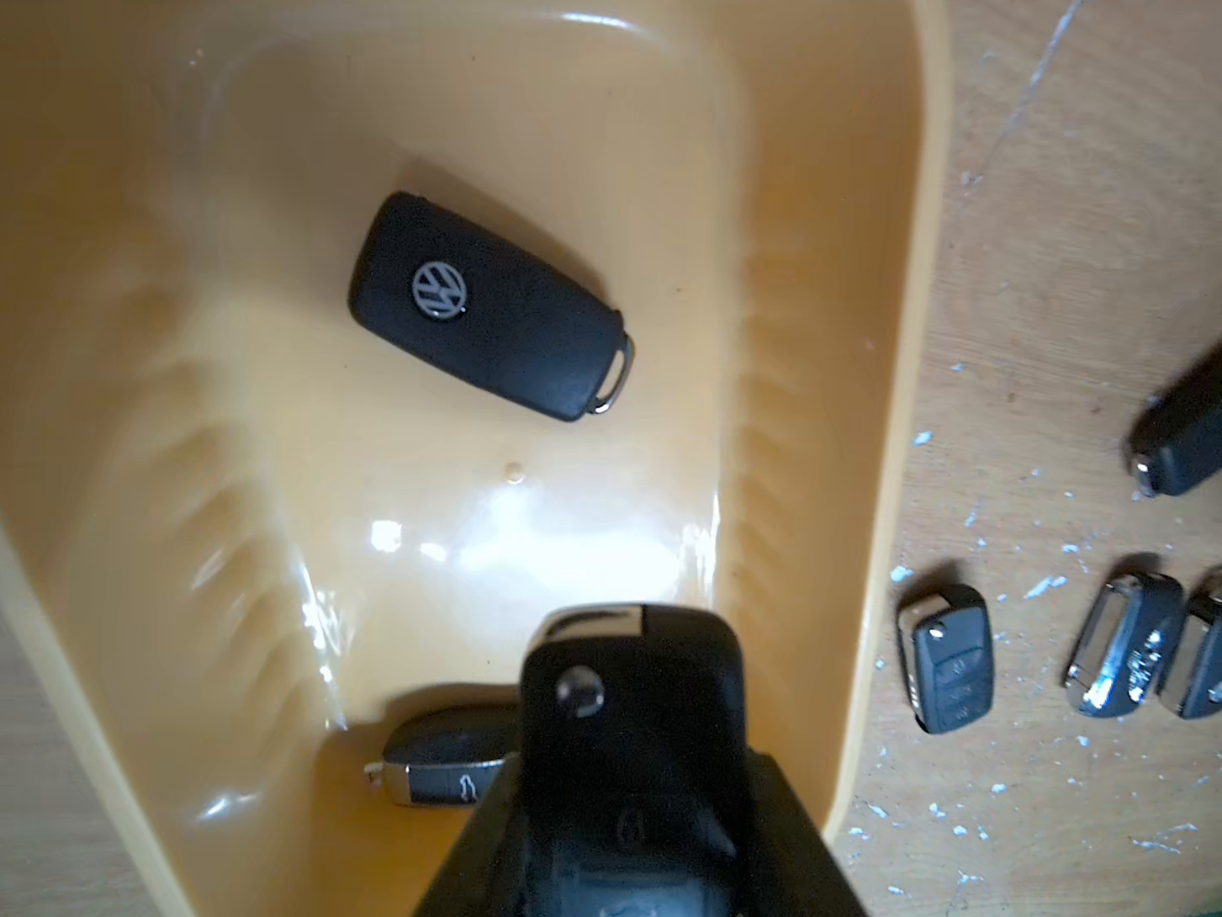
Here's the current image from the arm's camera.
> I want to know how far the round silver badge at (435, 284) is from the camera.
Roughly 13.4 cm
> Along the viewing direction, how far away is the black button-faced car key at (945, 638)?
Roughly 22.3 cm
> Let me know whether the black button-faced car key at (945, 638) exceeds 2.4 cm in width.
Yes
